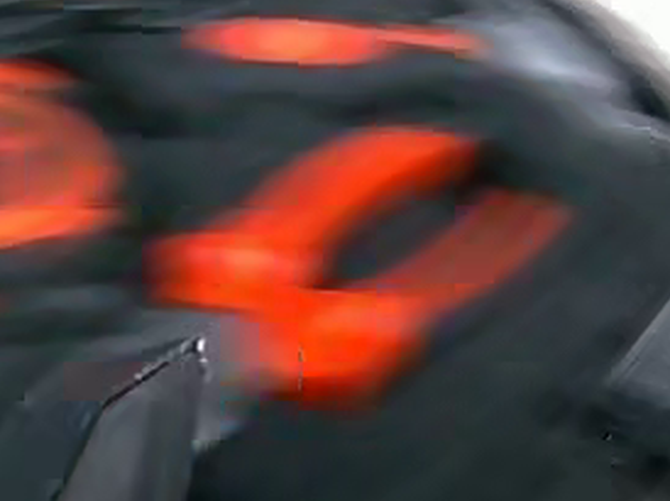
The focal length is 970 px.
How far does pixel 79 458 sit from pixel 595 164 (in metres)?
0.186

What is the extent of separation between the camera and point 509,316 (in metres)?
0.196

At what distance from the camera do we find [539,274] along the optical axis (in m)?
0.206

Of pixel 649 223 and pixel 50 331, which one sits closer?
pixel 50 331

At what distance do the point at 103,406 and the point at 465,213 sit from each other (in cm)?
14.8

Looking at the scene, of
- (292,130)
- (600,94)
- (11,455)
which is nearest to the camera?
(11,455)

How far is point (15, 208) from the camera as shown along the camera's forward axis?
0.184 metres

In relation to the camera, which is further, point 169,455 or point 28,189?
point 28,189

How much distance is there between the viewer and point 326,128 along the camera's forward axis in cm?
21.8

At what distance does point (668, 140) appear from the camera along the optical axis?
0.260 m

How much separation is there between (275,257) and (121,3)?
0.094m

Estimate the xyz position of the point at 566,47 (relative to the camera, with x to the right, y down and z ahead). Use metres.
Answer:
(0.069, -0.060, 0.287)

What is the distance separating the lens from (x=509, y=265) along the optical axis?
0.676 ft

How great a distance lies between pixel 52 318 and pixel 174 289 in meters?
0.021

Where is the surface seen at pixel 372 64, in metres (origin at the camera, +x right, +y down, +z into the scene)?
(0.010, -0.045, 0.241)

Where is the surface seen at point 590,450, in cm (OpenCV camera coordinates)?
(4.9, 3.9, 18.1)

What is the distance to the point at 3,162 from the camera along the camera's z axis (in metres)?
0.193

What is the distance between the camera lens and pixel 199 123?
0.212m

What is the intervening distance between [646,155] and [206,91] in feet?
0.366

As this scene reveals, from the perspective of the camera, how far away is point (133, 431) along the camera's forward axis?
0.263ft

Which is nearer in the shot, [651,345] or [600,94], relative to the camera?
[651,345]

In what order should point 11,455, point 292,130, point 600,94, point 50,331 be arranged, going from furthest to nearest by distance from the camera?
1. point 600,94
2. point 292,130
3. point 50,331
4. point 11,455

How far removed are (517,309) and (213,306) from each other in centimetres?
6.3
